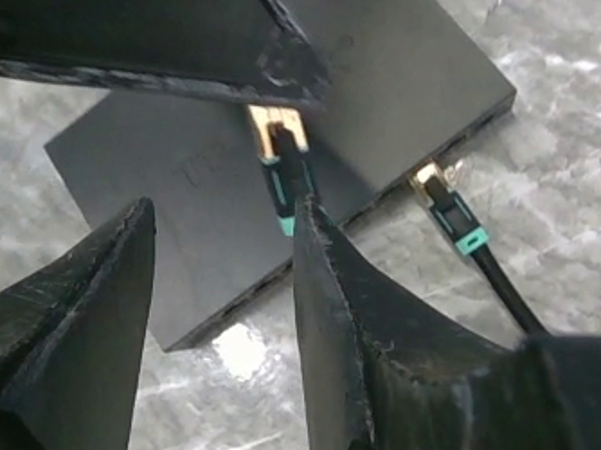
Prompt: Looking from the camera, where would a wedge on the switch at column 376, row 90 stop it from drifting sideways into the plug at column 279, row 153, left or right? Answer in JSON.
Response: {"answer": "left"}

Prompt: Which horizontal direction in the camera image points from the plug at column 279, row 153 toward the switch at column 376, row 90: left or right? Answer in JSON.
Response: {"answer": "right"}

